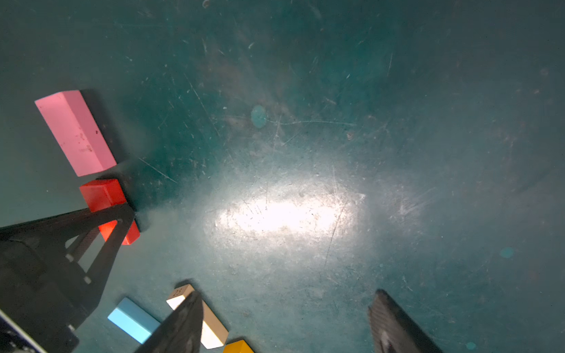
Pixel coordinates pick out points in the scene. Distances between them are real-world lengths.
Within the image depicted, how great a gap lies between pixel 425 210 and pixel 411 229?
0.019 metres

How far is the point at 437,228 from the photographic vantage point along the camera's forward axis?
18.1 cm

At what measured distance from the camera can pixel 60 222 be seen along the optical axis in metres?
0.157

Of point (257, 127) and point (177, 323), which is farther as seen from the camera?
point (257, 127)

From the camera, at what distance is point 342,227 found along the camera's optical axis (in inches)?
7.61

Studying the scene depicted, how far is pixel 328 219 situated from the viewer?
0.632 ft

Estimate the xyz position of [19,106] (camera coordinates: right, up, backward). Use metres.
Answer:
(-0.232, 0.057, -0.199)

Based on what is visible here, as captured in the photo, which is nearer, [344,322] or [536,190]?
[536,190]

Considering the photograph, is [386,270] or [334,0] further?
[386,270]

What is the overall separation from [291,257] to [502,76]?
19.1 cm

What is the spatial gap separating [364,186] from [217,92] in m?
0.129

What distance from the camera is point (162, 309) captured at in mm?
271

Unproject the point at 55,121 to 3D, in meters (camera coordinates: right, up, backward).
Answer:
(-0.177, 0.040, -0.176)

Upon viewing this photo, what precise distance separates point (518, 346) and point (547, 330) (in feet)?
0.089

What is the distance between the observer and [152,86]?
173 millimetres

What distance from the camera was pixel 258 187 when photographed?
19.1 cm

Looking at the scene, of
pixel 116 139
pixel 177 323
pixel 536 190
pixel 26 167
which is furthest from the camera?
pixel 26 167

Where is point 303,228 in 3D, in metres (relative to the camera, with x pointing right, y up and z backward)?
(0.018, -0.042, -0.200)

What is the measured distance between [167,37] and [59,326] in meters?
0.185

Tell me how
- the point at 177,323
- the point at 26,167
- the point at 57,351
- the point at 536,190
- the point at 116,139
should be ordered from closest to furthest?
the point at 177,323 → the point at 57,351 → the point at 536,190 → the point at 116,139 → the point at 26,167

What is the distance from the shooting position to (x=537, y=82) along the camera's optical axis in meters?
0.138

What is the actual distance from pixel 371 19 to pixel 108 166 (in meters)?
0.224

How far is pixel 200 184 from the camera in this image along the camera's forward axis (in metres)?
0.199
